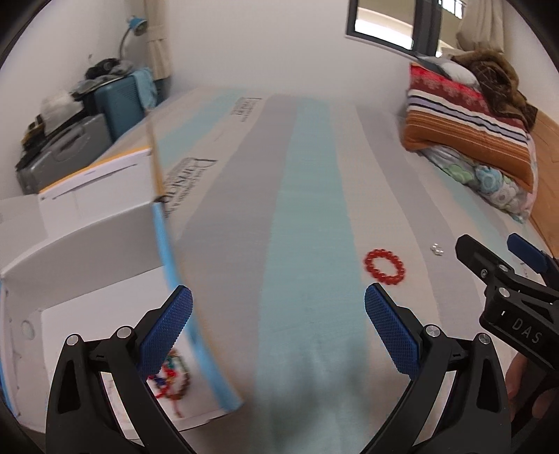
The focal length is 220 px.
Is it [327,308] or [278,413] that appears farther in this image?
[327,308]

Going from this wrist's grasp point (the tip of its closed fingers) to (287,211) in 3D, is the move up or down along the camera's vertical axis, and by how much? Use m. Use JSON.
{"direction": "up", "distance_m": 0.070}

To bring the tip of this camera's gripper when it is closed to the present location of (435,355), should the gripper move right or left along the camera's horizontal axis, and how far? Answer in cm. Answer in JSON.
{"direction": "right", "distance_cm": 5.2}

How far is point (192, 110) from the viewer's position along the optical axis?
792 millimetres

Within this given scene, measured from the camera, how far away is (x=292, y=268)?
1.037 feet

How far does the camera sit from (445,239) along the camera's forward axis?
0.39 metres

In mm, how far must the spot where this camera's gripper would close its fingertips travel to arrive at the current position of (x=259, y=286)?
167

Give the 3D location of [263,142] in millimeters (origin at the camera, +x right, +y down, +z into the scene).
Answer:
(-45, -268, 625)

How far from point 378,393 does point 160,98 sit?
58.14 inches

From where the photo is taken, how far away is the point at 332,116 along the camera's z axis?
0.84 m

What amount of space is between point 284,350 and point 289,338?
0.02 m

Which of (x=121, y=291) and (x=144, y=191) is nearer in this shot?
(x=121, y=291)

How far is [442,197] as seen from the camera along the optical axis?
52.7cm

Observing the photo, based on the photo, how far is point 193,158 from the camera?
53.9 cm

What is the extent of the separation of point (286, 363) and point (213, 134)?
688 millimetres

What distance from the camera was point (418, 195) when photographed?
50.9cm

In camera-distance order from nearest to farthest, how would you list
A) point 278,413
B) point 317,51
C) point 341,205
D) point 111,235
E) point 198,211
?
point 278,413, point 111,235, point 198,211, point 341,205, point 317,51

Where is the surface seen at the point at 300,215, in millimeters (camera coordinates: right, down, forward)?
(43, -27, 401)

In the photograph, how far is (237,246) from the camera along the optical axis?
33.4 cm

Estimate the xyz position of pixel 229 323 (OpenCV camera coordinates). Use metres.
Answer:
(-0.061, 0.120, 0.250)

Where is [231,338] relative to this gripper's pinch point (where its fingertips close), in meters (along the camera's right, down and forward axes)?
(-0.057, 0.100, 0.107)

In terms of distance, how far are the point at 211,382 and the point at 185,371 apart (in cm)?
12.4

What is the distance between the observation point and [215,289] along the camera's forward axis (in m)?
0.28

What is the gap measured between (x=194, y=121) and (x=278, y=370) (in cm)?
85.1

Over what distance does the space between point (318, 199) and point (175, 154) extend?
0.43 meters

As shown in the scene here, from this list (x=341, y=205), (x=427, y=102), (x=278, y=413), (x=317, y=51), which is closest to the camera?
(x=278, y=413)
